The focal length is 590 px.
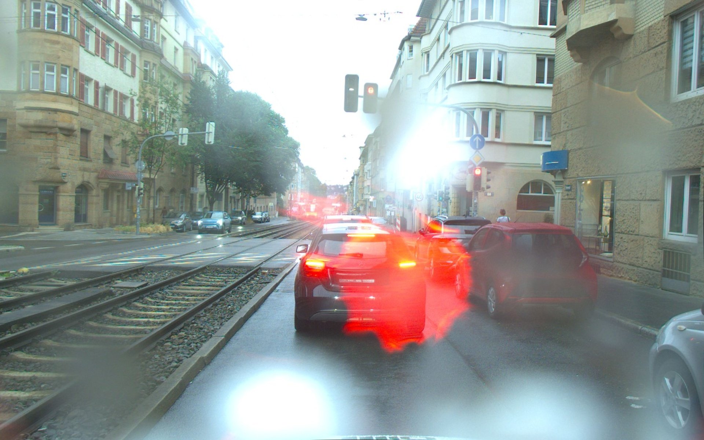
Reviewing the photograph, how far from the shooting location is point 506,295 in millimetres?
9011

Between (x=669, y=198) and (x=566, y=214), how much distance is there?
5.46 m

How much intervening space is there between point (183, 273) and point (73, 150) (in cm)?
2390

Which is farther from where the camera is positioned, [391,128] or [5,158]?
[391,128]

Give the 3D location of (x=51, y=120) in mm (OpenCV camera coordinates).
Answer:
(-17263, -5156, 33425)

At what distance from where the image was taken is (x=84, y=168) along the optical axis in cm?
3721

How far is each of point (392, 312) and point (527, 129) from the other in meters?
29.3

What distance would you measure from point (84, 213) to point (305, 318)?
117 feet

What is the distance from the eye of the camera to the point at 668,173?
41.8ft

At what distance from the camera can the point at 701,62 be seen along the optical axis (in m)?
11.9

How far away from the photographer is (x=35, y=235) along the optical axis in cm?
3221

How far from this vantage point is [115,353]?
7.08m

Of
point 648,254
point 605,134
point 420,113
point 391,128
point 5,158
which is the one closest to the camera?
point 648,254

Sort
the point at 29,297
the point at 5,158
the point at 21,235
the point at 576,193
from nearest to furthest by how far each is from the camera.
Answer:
the point at 29,297 < the point at 576,193 < the point at 5,158 < the point at 21,235

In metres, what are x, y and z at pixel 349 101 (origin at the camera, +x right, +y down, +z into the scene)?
(-0.32, -4.04, 21.84)

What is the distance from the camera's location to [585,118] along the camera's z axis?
16.9 metres

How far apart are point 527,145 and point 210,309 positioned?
28.0 meters

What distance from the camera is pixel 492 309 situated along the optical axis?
9.55 meters

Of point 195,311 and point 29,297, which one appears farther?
point 29,297

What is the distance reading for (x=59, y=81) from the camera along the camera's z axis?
33.5 metres

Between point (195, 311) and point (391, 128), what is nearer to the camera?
point (195, 311)

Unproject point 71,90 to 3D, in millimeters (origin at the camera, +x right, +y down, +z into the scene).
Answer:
(-16546, -6941, 34189)

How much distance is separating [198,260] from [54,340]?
1036 cm
